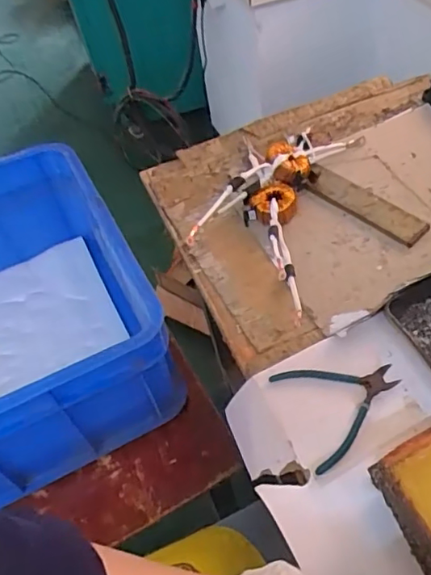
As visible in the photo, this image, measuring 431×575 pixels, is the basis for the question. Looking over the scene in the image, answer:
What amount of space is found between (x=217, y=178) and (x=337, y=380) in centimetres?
44.3

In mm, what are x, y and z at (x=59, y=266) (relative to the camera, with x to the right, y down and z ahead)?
(-257, -36, 959)

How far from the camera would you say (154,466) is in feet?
2.367

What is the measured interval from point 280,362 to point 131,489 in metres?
0.257

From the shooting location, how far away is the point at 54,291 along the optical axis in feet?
3.046

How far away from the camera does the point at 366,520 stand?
522 mm

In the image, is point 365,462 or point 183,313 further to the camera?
point 183,313

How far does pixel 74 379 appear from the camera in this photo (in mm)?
604

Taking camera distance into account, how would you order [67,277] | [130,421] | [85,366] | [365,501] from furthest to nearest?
[67,277] > [130,421] > [85,366] > [365,501]

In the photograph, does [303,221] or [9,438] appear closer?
[9,438]

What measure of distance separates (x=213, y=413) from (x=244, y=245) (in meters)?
0.259

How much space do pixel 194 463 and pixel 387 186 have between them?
523 millimetres

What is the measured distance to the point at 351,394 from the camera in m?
0.595

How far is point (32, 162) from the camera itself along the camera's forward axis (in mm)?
864

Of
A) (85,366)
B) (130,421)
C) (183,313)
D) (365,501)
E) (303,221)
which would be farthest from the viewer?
(183,313)

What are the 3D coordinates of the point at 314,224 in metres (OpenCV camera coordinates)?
(0.158, -0.099, 0.822)

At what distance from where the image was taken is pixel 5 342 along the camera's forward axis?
34.60 inches

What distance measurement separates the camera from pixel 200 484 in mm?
695

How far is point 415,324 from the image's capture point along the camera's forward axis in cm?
64.2

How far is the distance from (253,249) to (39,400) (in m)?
0.374

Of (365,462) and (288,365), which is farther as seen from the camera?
(288,365)

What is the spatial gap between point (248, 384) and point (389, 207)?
37.5 centimetres

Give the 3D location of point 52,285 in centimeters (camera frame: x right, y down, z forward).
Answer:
(-26.2, -0.3, 93.7)
